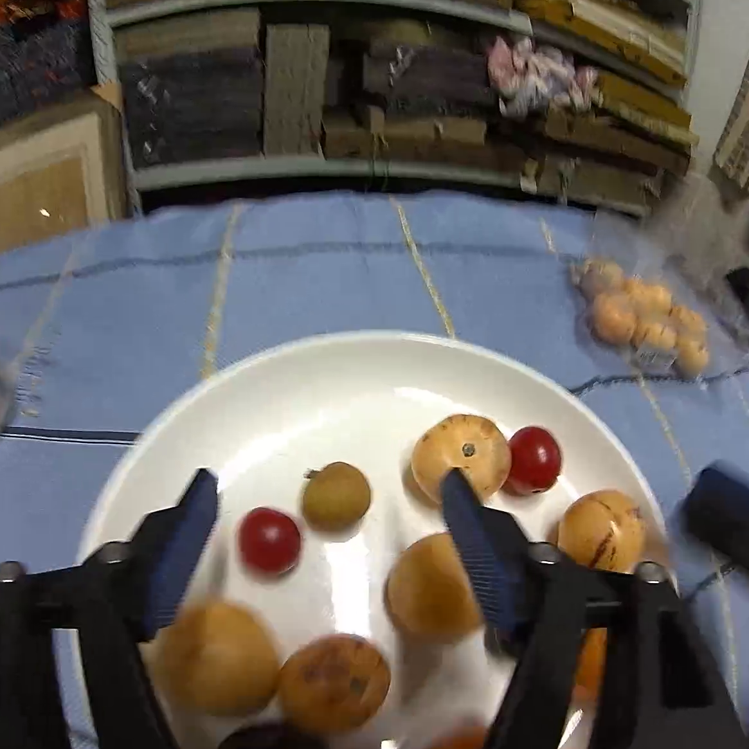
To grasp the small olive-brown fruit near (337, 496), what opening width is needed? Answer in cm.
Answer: I'd say 2.9 centimeters.
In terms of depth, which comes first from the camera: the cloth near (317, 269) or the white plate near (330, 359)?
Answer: That would be the white plate.
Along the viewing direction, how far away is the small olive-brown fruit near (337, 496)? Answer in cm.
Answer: Somewhere near 15.3 centimeters.
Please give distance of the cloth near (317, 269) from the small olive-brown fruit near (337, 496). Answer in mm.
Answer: Around 194 millimeters.
